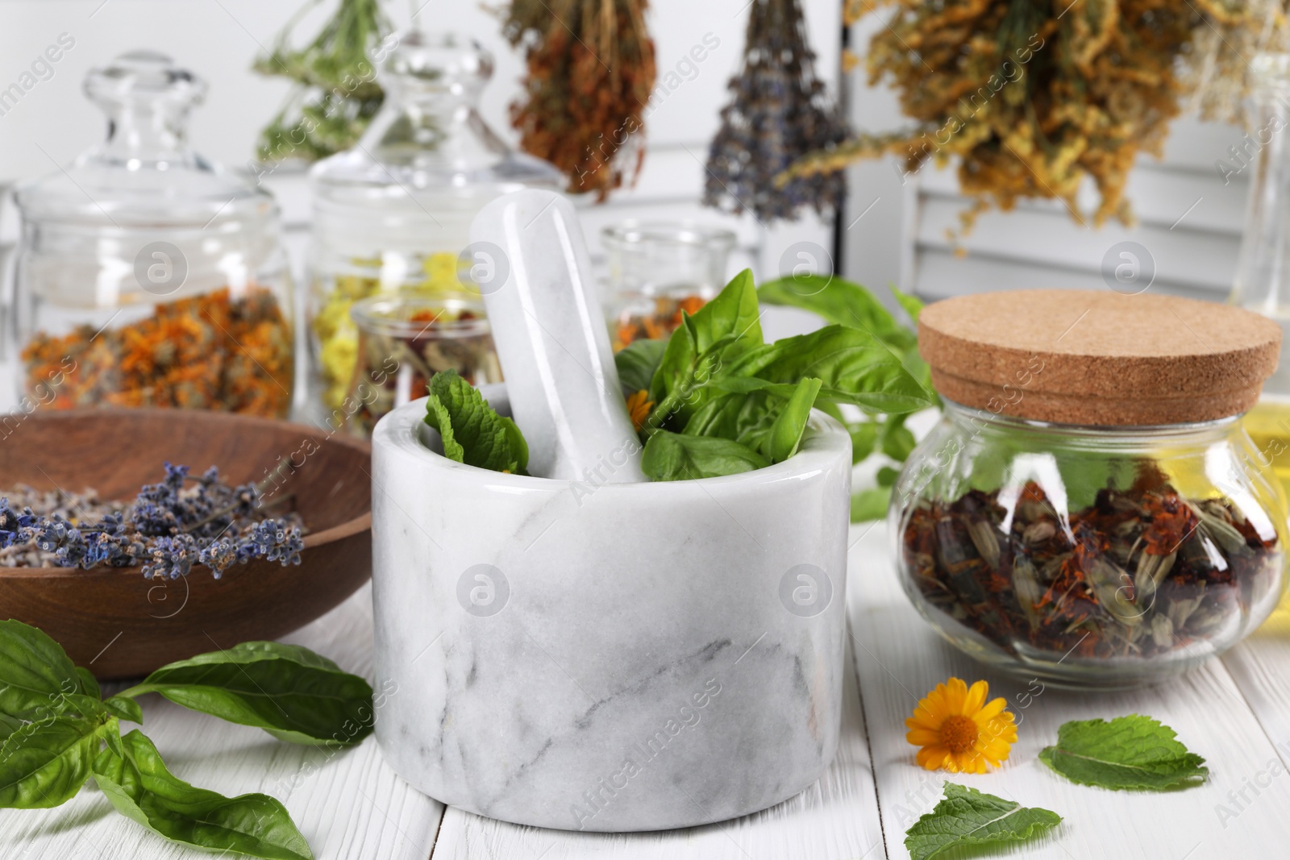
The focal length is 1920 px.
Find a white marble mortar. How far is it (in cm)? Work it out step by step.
Location: (608, 633)
Endpoints: (376, 621), (840, 645)
Size in pixels = √((840 − 376)² + (645 − 621)²) = 465 px
Physical size ≈ 11.1 cm
Depth = focal length × physical size ÷ size in pixels = 1920 × 11.1 ÷ 465 = 45.8 cm
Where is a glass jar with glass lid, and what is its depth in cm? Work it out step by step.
Location: (408, 195)
Endpoints: (322, 399), (477, 45)
Size in pixels = √((477 − 322)² + (399 − 45)²) = 386 px
Physical size ≈ 15.0 cm
Depth = focal length × physical size ÷ size in pixels = 1920 × 15.0 ÷ 386 = 74.6 cm
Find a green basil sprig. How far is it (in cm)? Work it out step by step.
Location: (767, 380)
Endpoints: (626, 392), (913, 348)
Size in pixels = √((913 − 626)² + (392 − 348)²) = 290 px
Physical size ≈ 7.5 cm
Depth = focal length × physical size ÷ size in pixels = 1920 × 7.5 ÷ 290 = 49.7 cm
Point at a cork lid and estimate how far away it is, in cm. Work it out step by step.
Location: (1096, 355)
Endpoints: (919, 347), (1275, 363)
Size in pixels = √((1275 − 919)² + (363 − 347)²) = 356 px
Physical size ≈ 9.3 cm
Depth = focal length × physical size ÷ size in pixels = 1920 × 9.3 ÷ 356 = 50.2 cm
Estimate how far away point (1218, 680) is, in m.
0.55
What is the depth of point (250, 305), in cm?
71.4
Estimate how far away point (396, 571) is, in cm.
47.8
